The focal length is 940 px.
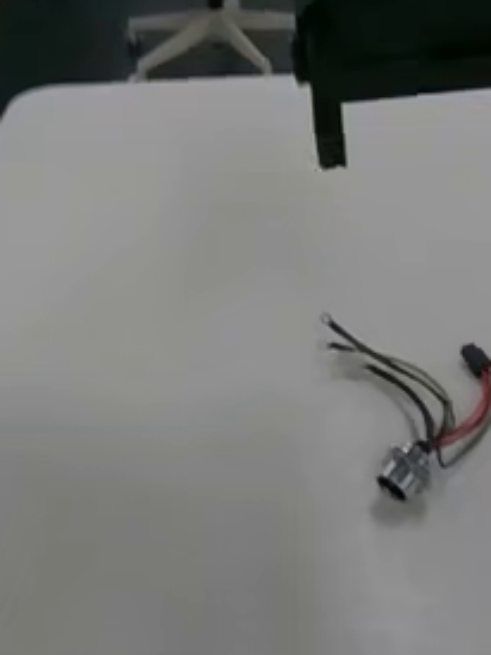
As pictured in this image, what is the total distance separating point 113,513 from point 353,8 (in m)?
0.371

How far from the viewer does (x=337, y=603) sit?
0.546m

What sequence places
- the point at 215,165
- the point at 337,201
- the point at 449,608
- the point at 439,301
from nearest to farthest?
the point at 449,608 < the point at 439,301 < the point at 337,201 < the point at 215,165

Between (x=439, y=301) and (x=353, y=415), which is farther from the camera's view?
(x=439, y=301)

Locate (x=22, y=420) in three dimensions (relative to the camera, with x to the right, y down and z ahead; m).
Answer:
(-0.162, 0.068, 0.692)

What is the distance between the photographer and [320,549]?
579 millimetres

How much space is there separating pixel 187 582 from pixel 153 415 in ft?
0.498

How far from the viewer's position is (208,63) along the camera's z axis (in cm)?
315.6

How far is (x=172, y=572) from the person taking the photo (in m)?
0.573

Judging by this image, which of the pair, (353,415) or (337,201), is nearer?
(353,415)

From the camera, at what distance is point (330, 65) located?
1.269ft

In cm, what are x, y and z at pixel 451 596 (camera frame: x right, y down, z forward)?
(12.1, 15.8, 54.5)

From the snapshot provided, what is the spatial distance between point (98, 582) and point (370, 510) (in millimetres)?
175

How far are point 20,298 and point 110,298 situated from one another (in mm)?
79

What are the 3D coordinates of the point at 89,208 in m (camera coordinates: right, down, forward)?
(-0.153, -0.117, 0.930)

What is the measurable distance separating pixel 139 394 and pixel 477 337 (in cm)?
26.6

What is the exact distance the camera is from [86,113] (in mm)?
1109

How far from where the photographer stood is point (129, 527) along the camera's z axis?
1.985ft

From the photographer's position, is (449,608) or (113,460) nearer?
(449,608)

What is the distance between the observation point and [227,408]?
0.687m

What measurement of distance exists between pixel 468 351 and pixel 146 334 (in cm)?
25.6

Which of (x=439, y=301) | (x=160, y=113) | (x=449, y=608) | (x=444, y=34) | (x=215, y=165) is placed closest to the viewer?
(x=444, y=34)

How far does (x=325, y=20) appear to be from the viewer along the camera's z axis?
379 mm
